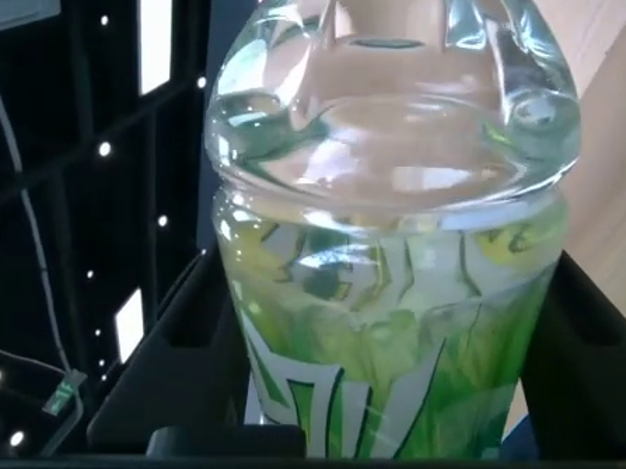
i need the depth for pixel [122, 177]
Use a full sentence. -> The depth of pixel [122, 177] is 348 cm.
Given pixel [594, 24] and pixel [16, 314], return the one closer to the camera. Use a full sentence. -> Of pixel [594, 24] and pixel [16, 314], the shallower in depth is pixel [594, 24].
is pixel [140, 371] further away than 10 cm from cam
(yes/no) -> No
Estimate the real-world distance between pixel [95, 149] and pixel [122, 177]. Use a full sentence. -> The segment joining pixel [95, 149] and pixel [122, 177] has a length of 32 cm.
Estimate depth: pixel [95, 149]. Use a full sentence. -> Pixel [95, 149] sits 321 cm from the camera.
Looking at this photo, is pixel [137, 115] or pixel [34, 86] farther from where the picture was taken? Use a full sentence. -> Comparing pixel [34, 86] and pixel [137, 115], the more distant object is pixel [137, 115].
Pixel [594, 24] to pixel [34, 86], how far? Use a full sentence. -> The real-world distance between pixel [594, 24] and pixel [34, 86] is approximately 309 cm.
